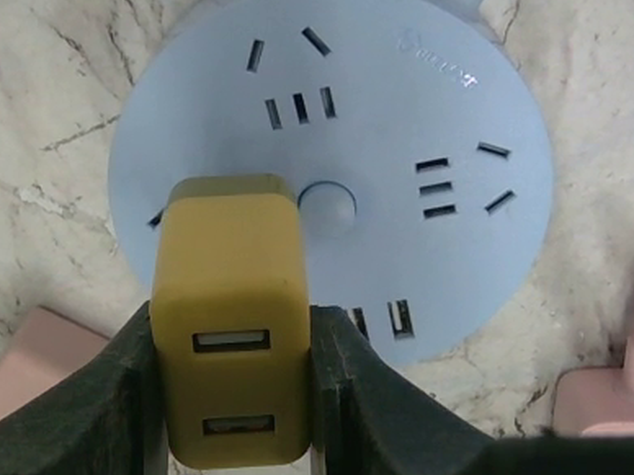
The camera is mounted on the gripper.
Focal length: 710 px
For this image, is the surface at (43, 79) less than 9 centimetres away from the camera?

no

